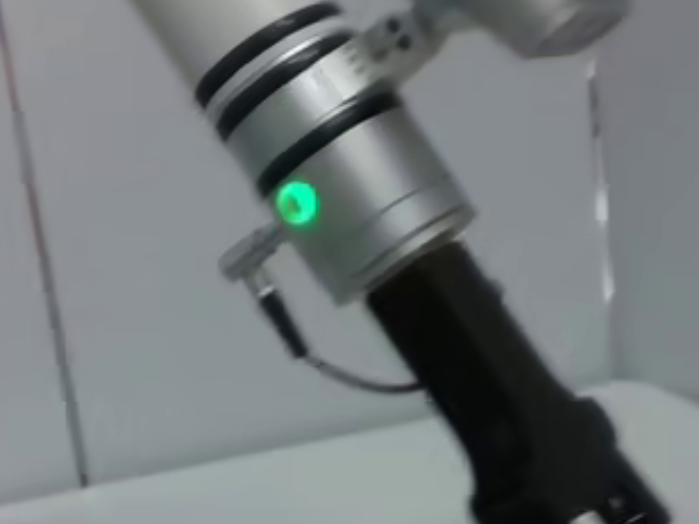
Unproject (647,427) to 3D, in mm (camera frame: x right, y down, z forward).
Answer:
(200, 111, 910)

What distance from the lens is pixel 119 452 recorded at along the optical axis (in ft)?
3.03

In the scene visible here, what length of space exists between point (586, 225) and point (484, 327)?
58.4 centimetres

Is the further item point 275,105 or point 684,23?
point 684,23

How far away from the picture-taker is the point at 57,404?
2.966 ft

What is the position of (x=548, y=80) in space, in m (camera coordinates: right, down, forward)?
(0.139, -0.126, 0.972)

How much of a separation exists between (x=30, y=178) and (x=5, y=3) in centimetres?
10.6

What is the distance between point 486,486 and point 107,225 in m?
0.51

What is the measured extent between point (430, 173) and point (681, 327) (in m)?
0.55

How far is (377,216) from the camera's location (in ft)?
1.42

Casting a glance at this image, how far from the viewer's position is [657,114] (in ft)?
3.04

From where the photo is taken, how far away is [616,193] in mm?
987

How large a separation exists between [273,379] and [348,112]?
52.8cm

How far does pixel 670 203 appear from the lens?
931 millimetres

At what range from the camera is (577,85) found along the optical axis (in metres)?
0.98

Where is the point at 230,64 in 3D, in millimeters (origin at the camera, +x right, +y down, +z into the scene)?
(-38, -63, 446)

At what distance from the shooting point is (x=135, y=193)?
2.943 feet

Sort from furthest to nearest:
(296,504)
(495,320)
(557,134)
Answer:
(557,134)
(296,504)
(495,320)

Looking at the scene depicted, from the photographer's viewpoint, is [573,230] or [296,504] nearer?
[296,504]

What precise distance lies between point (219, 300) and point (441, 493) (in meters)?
0.21

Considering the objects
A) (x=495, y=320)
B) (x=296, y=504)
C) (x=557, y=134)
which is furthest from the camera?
(x=557, y=134)

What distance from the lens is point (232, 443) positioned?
0.95 metres

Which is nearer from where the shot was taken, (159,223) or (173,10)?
(173,10)
